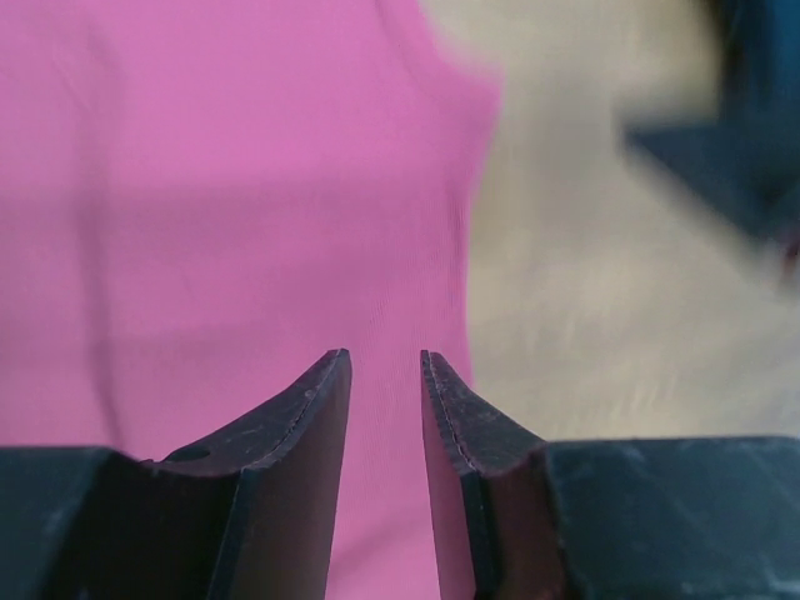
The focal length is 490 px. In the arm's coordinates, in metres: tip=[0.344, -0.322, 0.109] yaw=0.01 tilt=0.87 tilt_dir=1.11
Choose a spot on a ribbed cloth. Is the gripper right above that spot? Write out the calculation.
Ribbed cloth: pixel (238, 180)
Spot straight below the gripper: (297, 318)
Error right in the image ≈ -0.024 m
Error up in the image ≈ 0.061 m
Image right, in the arm's axes = (cos(yaw), sin(yaw)) = (cos(0.01), sin(0.01)) = (1.000, 0.010)
Image up, in the arm's axes = (-sin(yaw), cos(yaw)) = (-0.010, 1.000)
Move = error right · image right + error up · image up = -0.024 · (1.000, 0.010) + 0.061 · (-0.010, 1.000) = (-0.025, 0.061) m
Goal = tip + move = (0.344, -0.322) + (-0.025, 0.061) = (0.319, -0.261) m
Length of the move = √((-0.025)² + 0.061²) = 0.066 m
Lined up (within 0.02 m)? 0.066 ≥ 0.02, so no
